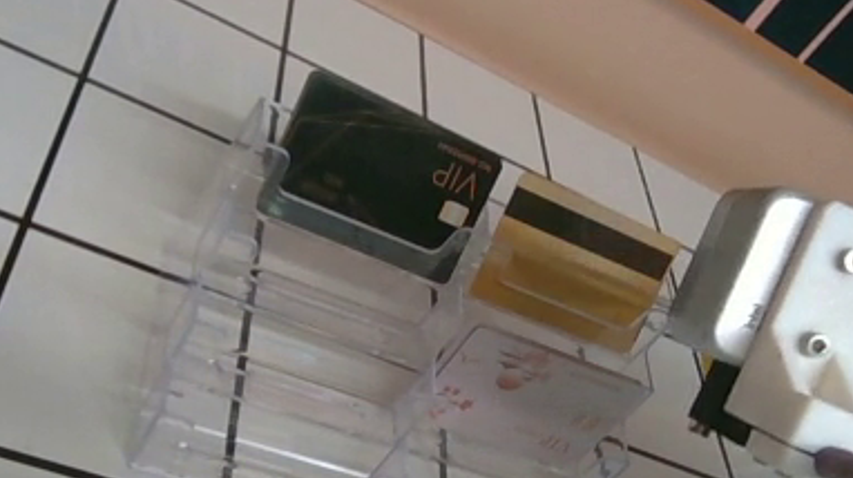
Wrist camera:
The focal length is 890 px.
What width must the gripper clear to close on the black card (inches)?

2.1 inches

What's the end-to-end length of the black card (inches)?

3.2 inches

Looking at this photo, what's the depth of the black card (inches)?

12.7 inches

